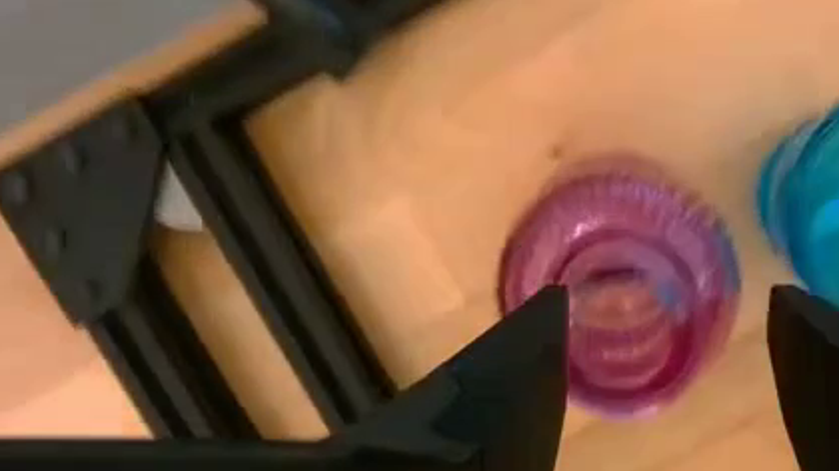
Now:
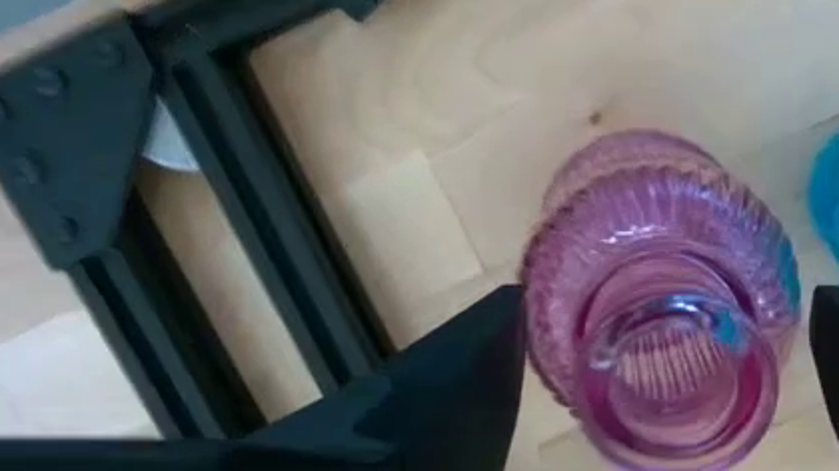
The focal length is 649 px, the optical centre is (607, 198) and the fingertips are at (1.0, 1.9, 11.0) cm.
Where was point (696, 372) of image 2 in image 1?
[643, 337]
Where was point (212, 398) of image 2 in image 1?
[221, 434]
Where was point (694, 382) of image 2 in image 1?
[640, 345]
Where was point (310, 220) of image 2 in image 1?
[307, 266]
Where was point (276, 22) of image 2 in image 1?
[268, 91]
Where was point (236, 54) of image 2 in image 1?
[234, 122]
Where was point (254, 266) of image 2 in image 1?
[259, 310]
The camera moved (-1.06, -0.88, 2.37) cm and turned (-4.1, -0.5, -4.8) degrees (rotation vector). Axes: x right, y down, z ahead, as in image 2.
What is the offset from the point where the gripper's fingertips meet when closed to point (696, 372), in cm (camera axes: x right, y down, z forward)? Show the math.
In image 1: (643, 337)
Lens distortion: small
Without the rotation = (643, 337) rotated by (4.1, 0.5, 4.8) degrees = (638, 292)
Shift in y = 292 - 372 = -80 px
Pixels from centre = 292 - 198 = 94 px
Depth = (focal length × move down - pixels from centre × move ahead) / shift = (649 × (-0.88) - 94 × 2.37) / (-80) = (-571.12 - 222.78) / (-80) = -793.9 / (-80) = 9.9 cm
Right of the camera = (x - centre x) × depth / focal length = (696 - 607) × 9.9 / 649 = 1.4 cm
Down from the camera = (y - centre y) × depth / focal length = (372 - 198) × 9.9 / 649 = 2.7 cm
From the fingertips = (right, down, depth) - fingertips = (1.4, 2.7, 9.9) - (1.0, 1.9, 11.0) = (0.4, 0.8, -1.1) cm
Between the fingers? yes
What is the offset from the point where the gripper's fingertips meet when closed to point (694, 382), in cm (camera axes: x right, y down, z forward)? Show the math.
In image 1: (640, 345)
Lens distortion: small
Without the rotation = (640, 345) rotated by (4.1, 0.5, 4.8) degrees = (635, 299)
Shift in y = 299 - 382 = -83 px
Pixels from centre = 299 - 198 = 101 px
Depth = (focal length × move down - pixels from centre × move ahead) / shift = (649 × (-0.88) - 101 × 2.37) / (-83) = (-571.12 - 239.37) / (-83) = -810.49 / (-83) = 9.8 cm
Right of the camera = (x - centre x) × depth / focal length = (694 - 607) × 9.8 / 649 = 1.3 cm
Down from the camera = (y - centre y) × depth / focal length = (382 - 198) × 9.8 / 649 = 2.8 cm
From the fingertips = (right, down, depth) - fingertips = (1.3, 2.8, 9.8) - (1.0, 1.9, 11.0) = (0.3, 0.9, -1.2) cm
Between the fingers? yes
